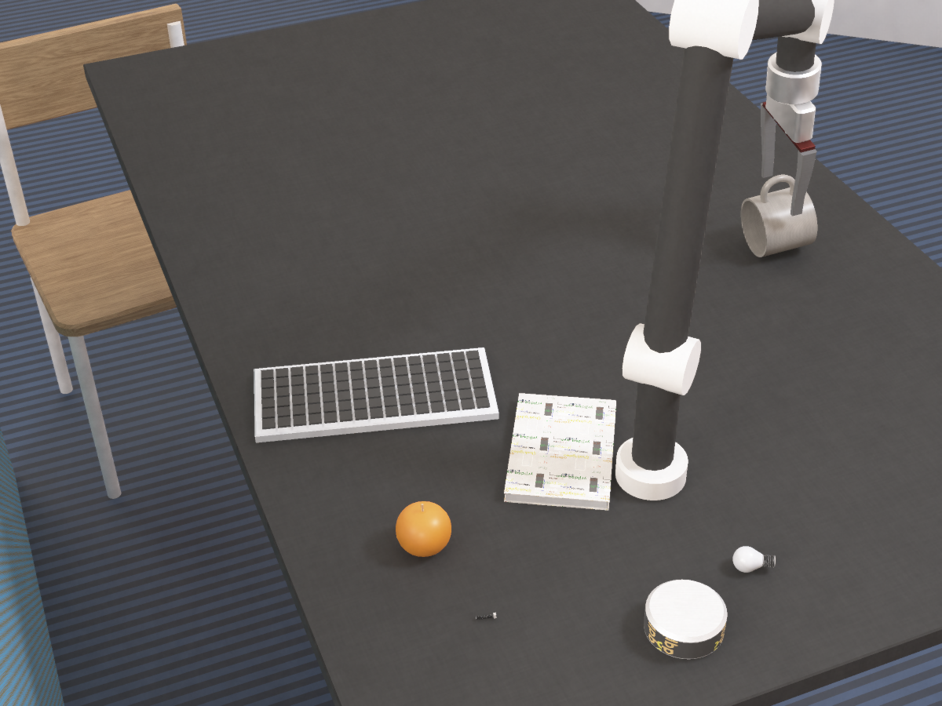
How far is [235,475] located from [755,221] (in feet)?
4.558

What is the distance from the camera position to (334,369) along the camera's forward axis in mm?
1799

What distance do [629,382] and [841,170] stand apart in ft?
7.553

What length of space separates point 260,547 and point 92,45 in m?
1.050

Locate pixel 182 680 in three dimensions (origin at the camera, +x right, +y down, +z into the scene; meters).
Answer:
(-0.528, 0.599, 2.553)

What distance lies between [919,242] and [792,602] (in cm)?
231.3

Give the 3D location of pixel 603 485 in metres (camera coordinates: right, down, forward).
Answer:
(0.154, 0.155, 1.628)

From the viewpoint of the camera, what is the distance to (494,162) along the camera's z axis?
2.210 m

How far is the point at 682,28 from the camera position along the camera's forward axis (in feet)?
4.381

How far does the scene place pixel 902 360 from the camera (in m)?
1.820

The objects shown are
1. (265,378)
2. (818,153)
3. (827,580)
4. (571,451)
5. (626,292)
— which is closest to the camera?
(827,580)

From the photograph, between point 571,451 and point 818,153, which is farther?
point 818,153

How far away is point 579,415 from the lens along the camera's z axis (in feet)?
5.655

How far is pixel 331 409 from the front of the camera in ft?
5.691

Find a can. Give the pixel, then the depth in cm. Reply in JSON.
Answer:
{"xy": [684, 619], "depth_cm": 144.6}

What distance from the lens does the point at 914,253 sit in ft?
6.577

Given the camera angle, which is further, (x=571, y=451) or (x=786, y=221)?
(x=786, y=221)

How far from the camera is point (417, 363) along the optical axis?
5.909 feet

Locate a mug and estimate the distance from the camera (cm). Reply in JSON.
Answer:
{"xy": [776, 220], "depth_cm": 194.1}
